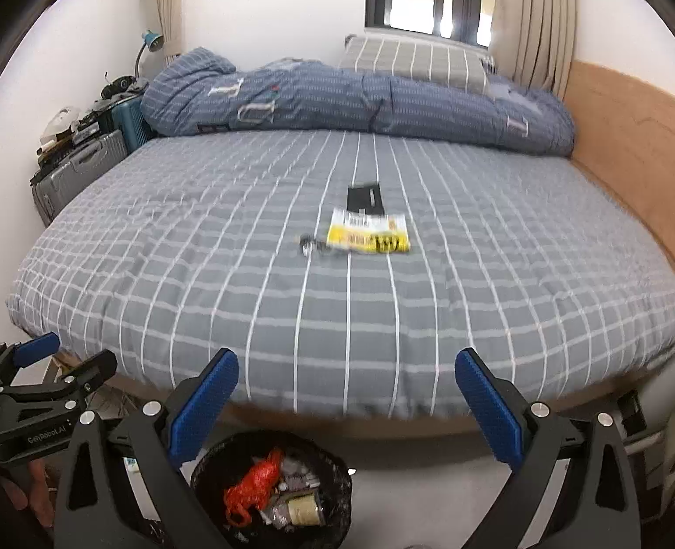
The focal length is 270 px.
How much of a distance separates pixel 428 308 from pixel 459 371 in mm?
182

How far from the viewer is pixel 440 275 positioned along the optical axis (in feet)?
1.048

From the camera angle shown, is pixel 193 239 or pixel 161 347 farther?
pixel 193 239

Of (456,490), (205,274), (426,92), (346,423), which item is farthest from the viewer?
(426,92)

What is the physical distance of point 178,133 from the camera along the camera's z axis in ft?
2.926

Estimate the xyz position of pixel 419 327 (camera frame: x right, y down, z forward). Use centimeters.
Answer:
(8.4, 5.4, 26.4)

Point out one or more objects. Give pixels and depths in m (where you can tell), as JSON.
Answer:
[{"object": "bed", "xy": [211, 255], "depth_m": 0.348}, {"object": "checked pillow", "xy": [413, 62], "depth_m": 0.798}, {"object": "wooden panel", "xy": [628, 141]}, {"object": "small crumpled clear scrap", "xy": [308, 246]}, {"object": "black-lined trash bin", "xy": [273, 490], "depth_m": 0.392}, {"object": "black flat packet", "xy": [366, 198], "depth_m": 0.452}]

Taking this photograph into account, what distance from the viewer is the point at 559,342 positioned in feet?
0.799

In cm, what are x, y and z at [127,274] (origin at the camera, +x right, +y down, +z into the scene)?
(-30.9, -0.2, 30.8)

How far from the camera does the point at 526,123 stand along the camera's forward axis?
2.437 feet

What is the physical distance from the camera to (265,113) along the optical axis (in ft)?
2.651

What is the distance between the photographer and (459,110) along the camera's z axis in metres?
0.733

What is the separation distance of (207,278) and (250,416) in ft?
0.736

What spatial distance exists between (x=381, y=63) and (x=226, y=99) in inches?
24.01

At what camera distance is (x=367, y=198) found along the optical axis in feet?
1.492

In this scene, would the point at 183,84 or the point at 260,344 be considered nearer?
the point at 260,344

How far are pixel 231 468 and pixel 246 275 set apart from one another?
0.403 metres

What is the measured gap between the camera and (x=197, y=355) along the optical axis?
0.818 ft
